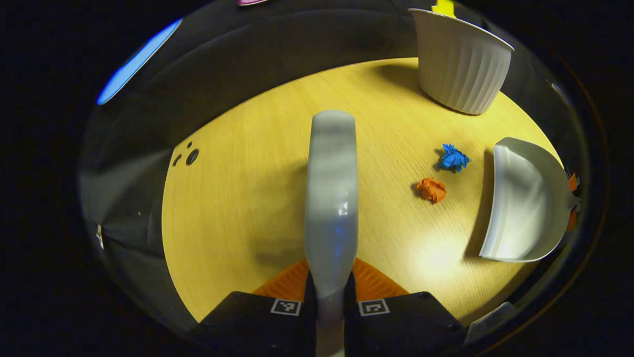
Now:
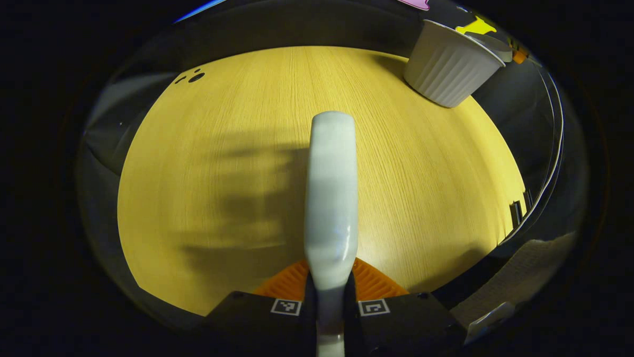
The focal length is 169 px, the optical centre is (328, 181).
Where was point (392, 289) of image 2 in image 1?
on the gripper
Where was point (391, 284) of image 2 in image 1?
on the gripper
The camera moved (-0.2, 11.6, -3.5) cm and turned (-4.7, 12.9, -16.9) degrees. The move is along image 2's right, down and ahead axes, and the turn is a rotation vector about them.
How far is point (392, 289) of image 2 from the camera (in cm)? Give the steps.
In image 1: it moves with the camera, so can't triangulate
Depth ~ 7.7 cm
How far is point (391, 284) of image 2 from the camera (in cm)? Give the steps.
In image 1: it moves with the camera, so can't triangulate
Depth ~ 8.3 cm
